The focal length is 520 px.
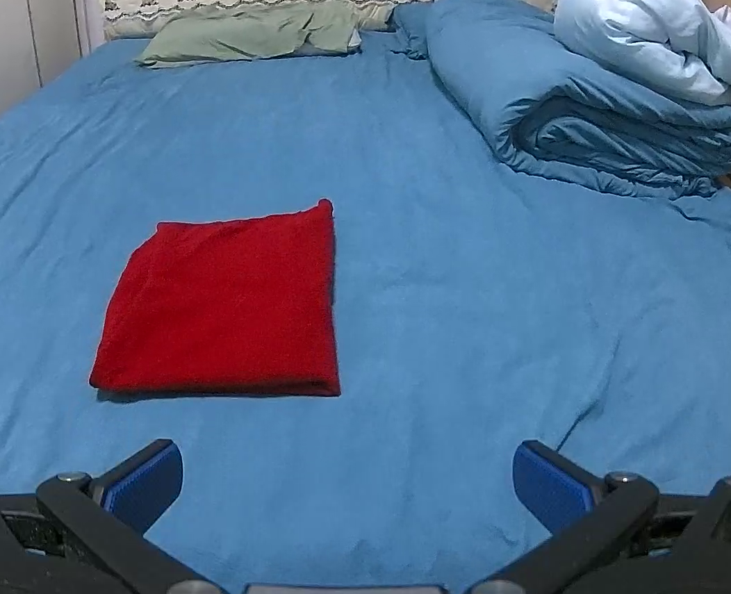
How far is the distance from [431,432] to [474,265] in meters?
0.26

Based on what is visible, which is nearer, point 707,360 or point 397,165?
point 707,360

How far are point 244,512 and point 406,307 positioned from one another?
0.28m

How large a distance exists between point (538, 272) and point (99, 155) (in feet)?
2.59

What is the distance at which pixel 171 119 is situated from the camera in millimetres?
1001

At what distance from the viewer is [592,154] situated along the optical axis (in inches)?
32.01

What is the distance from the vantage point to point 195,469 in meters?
0.39

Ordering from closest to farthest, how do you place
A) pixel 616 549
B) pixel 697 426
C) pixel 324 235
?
pixel 616 549 < pixel 697 426 < pixel 324 235

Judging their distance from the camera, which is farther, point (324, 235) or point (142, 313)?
point (324, 235)

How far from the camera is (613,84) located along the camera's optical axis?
0.74m

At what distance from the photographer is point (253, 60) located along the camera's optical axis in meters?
1.40

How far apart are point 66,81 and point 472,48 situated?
3.803 feet

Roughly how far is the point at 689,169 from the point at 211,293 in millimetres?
861

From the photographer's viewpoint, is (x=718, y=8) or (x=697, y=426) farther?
(x=718, y=8)

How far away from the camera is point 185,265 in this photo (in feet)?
1.85

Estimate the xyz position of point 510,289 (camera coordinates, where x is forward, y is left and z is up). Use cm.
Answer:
(57.8, -16.5, 1.0)

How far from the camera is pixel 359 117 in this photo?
3.286 feet

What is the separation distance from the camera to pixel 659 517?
76 mm

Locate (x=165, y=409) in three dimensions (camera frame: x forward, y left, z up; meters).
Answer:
(0.432, 0.178, -0.099)

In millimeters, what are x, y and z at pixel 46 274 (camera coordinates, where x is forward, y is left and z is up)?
(576, 406, 35)

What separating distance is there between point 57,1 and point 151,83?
97.0cm

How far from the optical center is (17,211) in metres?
0.69

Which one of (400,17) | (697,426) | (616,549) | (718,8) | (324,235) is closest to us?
(616,549)
